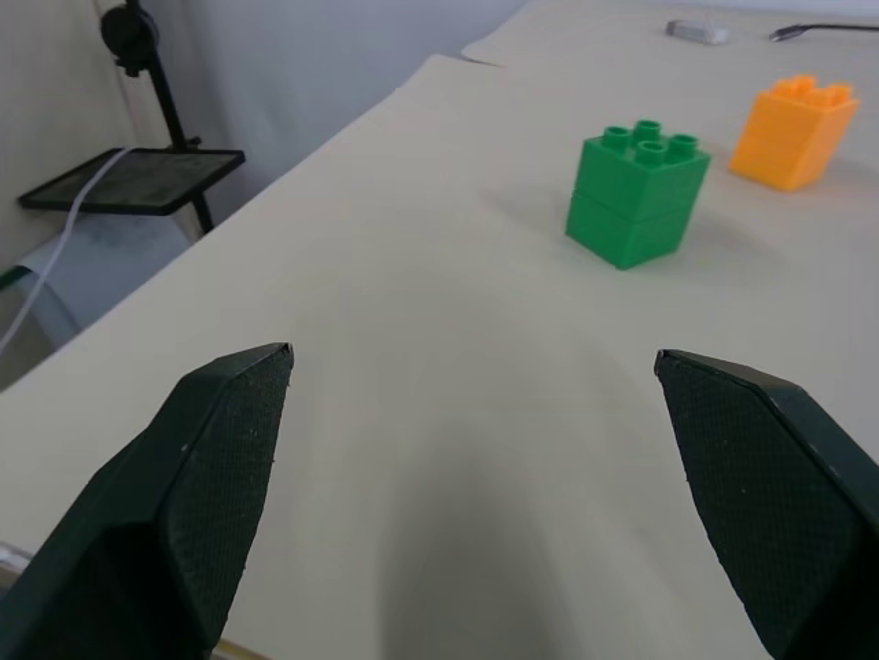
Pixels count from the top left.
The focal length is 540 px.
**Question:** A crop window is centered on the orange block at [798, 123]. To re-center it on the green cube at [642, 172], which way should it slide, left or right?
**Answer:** left

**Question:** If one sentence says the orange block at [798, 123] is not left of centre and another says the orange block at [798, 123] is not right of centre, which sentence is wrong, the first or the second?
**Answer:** the second

